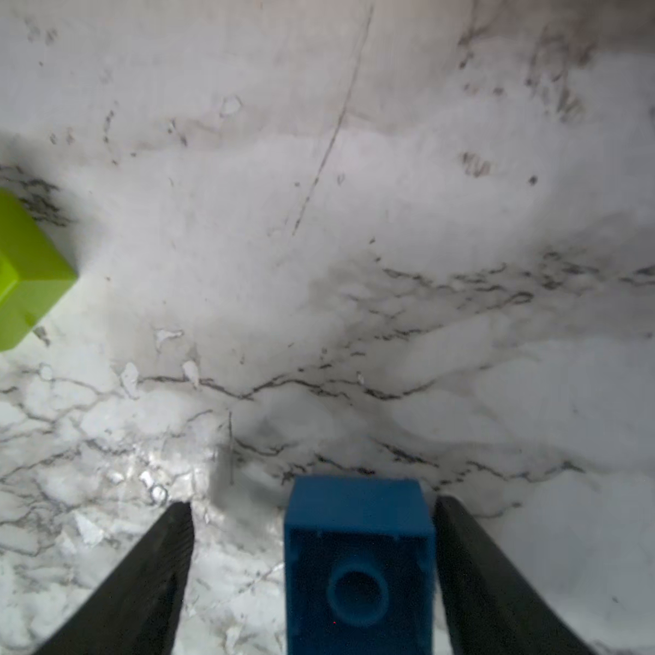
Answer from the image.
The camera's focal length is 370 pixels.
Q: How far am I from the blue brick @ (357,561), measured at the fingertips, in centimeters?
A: 1.6 cm
